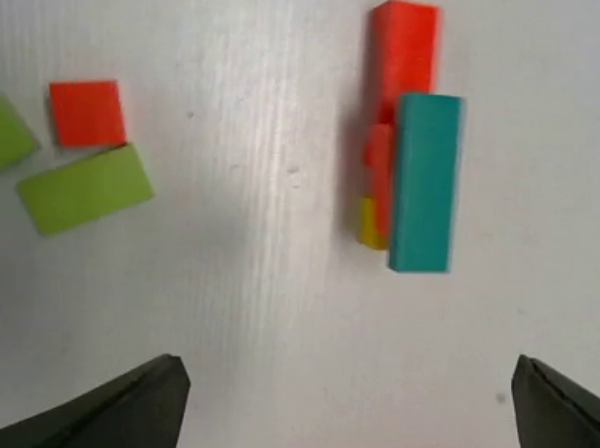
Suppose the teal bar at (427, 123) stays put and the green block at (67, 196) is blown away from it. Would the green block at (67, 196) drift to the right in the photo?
no
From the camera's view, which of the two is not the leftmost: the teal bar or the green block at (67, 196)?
the teal bar
